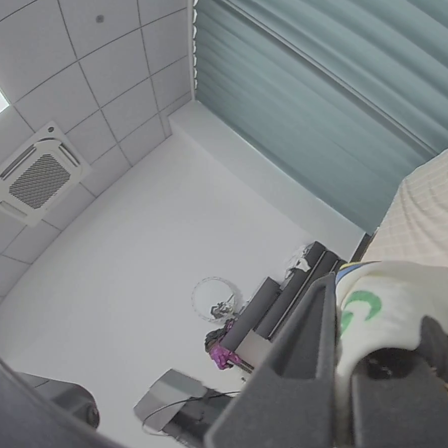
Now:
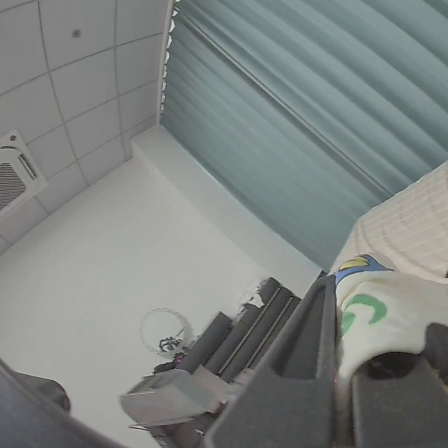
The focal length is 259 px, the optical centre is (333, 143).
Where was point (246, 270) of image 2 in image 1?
[291, 236]
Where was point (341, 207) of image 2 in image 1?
[384, 168]
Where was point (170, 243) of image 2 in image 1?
[215, 214]
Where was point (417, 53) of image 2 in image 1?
out of view
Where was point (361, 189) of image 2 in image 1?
[406, 148]
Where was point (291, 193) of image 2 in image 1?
[331, 156]
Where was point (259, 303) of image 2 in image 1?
[306, 267]
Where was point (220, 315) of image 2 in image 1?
[268, 280]
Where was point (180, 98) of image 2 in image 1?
[213, 71]
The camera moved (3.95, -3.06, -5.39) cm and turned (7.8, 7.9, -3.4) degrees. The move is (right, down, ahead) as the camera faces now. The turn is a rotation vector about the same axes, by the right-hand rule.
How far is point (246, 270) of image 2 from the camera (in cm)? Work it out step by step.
Match in image 1: (291, 236)
Lens distortion: too large to triangulate
Estimated depth ≈ 284.7 cm
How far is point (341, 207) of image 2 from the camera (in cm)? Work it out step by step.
Match in image 1: (384, 168)
Lens distortion: small
With the camera's turn undone = (384, 168) rotated by (-7.8, -7.9, 3.4) degrees = (346, 206)
Shift in x = 346 - 341 = 5 px, too small to triangulate
Estimated depth ≈ 229.4 cm
